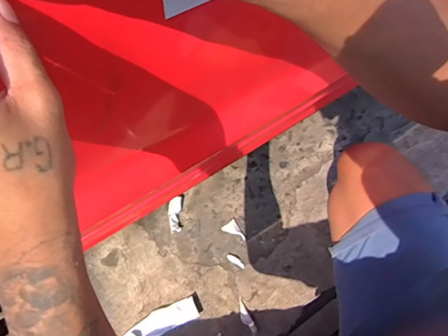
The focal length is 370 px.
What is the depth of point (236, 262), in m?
0.764
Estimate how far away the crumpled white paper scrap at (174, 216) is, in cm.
81.7
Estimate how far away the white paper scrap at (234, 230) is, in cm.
79.3
